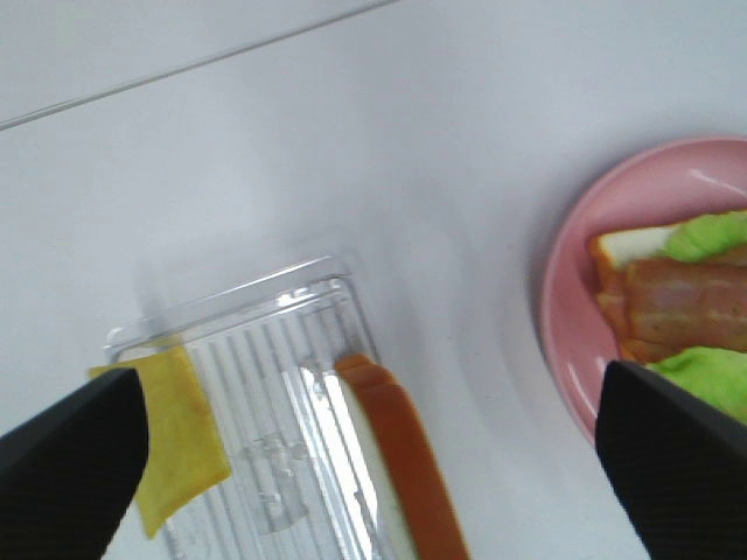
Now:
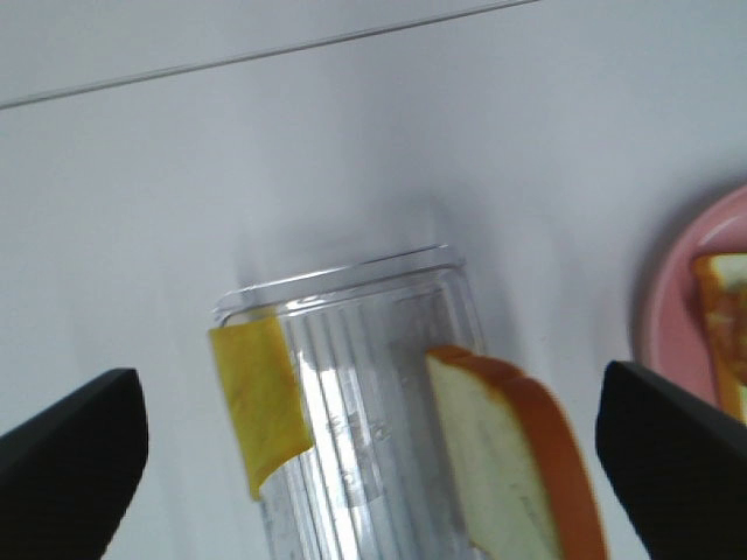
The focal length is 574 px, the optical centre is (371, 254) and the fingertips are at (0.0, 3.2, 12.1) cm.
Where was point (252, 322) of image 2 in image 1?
[156, 353]
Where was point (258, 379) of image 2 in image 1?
[165, 412]
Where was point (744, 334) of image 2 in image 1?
[636, 312]
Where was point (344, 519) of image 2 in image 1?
[269, 545]
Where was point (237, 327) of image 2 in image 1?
[137, 360]
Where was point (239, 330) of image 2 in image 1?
[140, 363]
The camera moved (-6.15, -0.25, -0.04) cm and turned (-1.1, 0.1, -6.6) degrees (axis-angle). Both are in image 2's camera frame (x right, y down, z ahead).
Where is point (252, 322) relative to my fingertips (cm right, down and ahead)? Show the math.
Same point in image 1: (156, 353)
Lens distortion: small
Corrected for the turn = (156, 353) rotated by (1.1, -0.1, 6.6) degrees = (146, 316)
Shift in x = 146 - 252 = -106 px
Pixels from centre = 146 - 371 = -225 px
Depth = (focal length · move right - pixels from centre · move ahead) / shift = (574 · (-6.15) - (-225) · (-0.04)) / (-106) = (-3530.1 - 9) / (-106) = -3539.1 / (-106) = 33.4 cm
Right of the camera = (x - centre x) · depth / focal length = (252 - 371) · 33.4 / 574 = -6.9 cm
Down from the camera = (y - centre y) · depth / focal length = (322 - 254) · 33.4 / 574 = 4.0 cm
From the fingertips = (right, down, depth) - fingertips = (-6.9, 4.0, 33.4) - (0.0, 3.2, 12.1) = (-6.9, 0.8, 21.3) cm
Between the fingers? no
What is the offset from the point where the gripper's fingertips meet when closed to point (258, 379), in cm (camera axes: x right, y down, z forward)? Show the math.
Same point in image 1: (165, 412)
Lens distortion: small
Corrected for the turn = (165, 412) rotated by (1.1, -0.1, 6.6) degrees = (149, 376)
Shift in x = 149 - 258 = -109 px
Pixels from centre = 149 - 371 = -222 px
Depth = (focal length · move right - pixels from centre · move ahead) / shift = (574 · (-6.15) - (-222) · (-0.04)) / (-109) = (-3530.1 - 8.88) / (-109) = -3538.98 / (-109) = 32.5 cm
Right of the camera = (x - centre x) · depth / focal length = (258 - 371) · 32.5 / 574 = -6.4 cm
Down from the camera = (y - centre y) · depth / focal length = (379 - 254) · 32.5 / 574 = 7.1 cm
From the fingertips = (right, down, depth) - fingertips = (-6.4, 7.1, 32.5) - (0.0, 3.2, 12.1) = (-6.4, 3.9, 20.4) cm
Between the fingers? no
